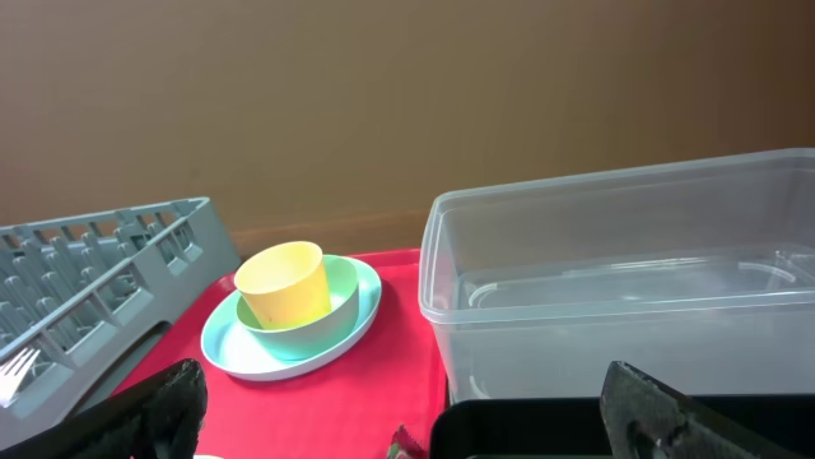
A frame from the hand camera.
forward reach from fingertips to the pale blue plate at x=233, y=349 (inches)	9.5
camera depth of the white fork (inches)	12.4
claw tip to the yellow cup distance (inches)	10.9
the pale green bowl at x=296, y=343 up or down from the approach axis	down
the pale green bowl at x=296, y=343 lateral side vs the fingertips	left
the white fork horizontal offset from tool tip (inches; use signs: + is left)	11.6
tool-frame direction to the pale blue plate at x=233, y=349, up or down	down
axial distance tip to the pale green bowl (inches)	7.9
